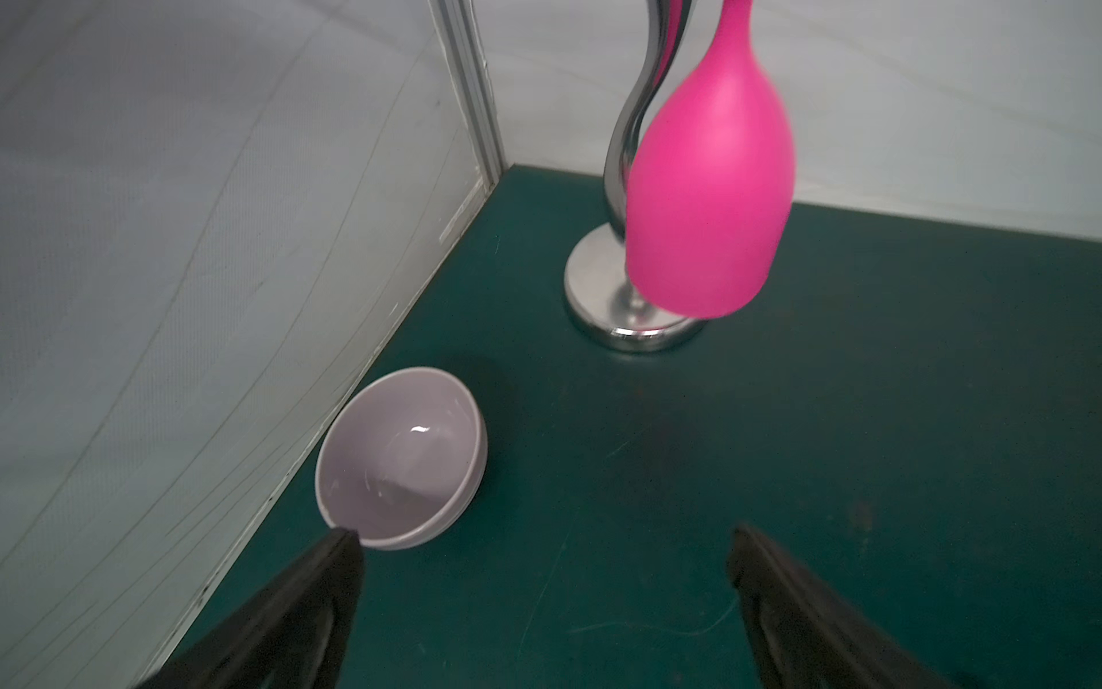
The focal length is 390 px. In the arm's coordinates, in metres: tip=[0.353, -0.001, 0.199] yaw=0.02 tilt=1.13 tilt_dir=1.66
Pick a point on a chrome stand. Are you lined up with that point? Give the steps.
Chrome stand: pixel (614, 314)
Where the gripper would land if it went straight down: (588, 612)
Offset right in the image ≈ 0.039 m
Offset up in the image ≈ 0.205 m
Image right, in the arm's axes = (cos(yaw), sin(yaw)) = (cos(0.02), sin(0.02)) = (1.000, 0.020)
Image up, in the arm's axes = (-sin(yaw), cos(yaw)) = (-0.020, 1.000)
Move = offset right × image right + offset up × image up = 0.039 × (1.000, 0.020) + 0.205 × (-0.020, 1.000) = (0.035, 0.206) m
Goal = tip + move = (0.353, -0.001) + (0.035, 0.206) = (0.388, 0.205) m
Length of the move = √(0.035² + 0.206²) = 0.209 m
Lined up (within 0.02 m)? 0.209 ≥ 0.02, so no
